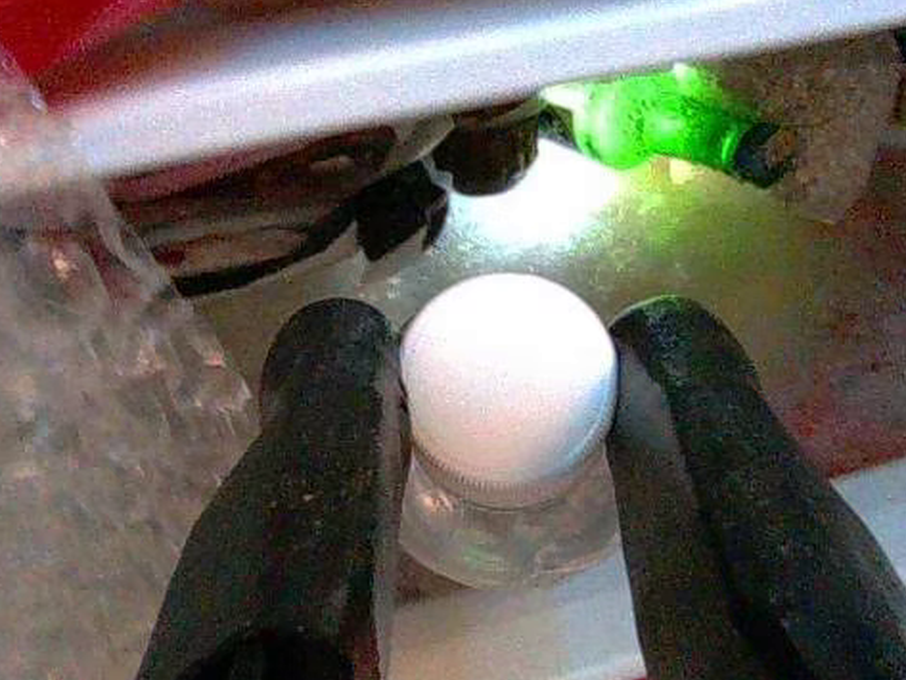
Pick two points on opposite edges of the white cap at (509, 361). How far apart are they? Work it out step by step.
Physical size ≈ 2.9 cm
Edge pixels: (509, 274), (509, 506)
Size in pixels = 506 - 274 = 232 px
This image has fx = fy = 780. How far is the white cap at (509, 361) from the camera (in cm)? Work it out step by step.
Depth = focal length · physical size / size in pixels = 780 · 2.9 / 232 = 9.8 cm
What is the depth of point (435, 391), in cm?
9.3
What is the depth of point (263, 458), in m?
0.07
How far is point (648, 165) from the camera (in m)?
0.45
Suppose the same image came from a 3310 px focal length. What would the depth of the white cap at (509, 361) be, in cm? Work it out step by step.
Depth = focal length · physical size / size in pixels = 3310 · 2.9 / 232 = 41.4 cm
